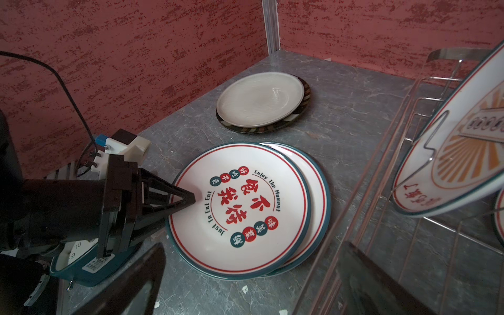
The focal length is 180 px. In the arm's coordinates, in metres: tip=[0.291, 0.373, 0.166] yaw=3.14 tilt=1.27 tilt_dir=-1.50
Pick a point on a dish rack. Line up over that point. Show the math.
Dish rack: at (449, 290)
Where the gripper would land: (279, 302)
Error right in the image ≈ 0.167 m
Error up in the image ≈ 0.002 m
Image right, in the arm's axes = (cos(yaw), sin(yaw)) = (cos(3.14), sin(3.14)) = (-1.000, 0.002)
Image up, in the arm's axes = (-sin(yaw), cos(yaw)) = (-0.002, -1.000)
Move = error right * image right + error up * image up = 0.167 * (-1.000, 0.002) + 0.002 * (-0.002, -1.000) = (-0.167, -0.002) m
Target = tip + move = (0.291, 0.373) + (-0.167, -0.002) = (0.124, 0.371) m
Length of the move = sqrt((-0.167)^2 + (-0.002)^2) = 0.167 m
Lined up already (within 0.02 m)? 0.167 >= 0.02, so no
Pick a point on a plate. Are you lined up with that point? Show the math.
Plate: at (239, 233)
Where the gripper would land: (279, 302)
Error right in the image ≈ -0.043 m
Error up in the image ≈ 0.067 m
Image right, in the arm's axes = (cos(yaw), sin(yaw)) = (cos(3.14), sin(3.14)) = (-1.000, 0.002)
Image up, in the arm's axes = (-sin(yaw), cos(yaw)) = (-0.002, -1.000)
Move = error right * image right + error up * image up = -0.043 * (-1.000, 0.002) + 0.067 * (-0.002, -1.000) = (0.043, -0.067) m
Target = tip + move = (0.291, 0.373) + (0.043, -0.067) = (0.334, 0.306) m
Length of the move = sqrt(0.043^2 + (-0.067)^2) = 0.080 m
Lined up (within 0.02 m)? 0.080 >= 0.02, so no
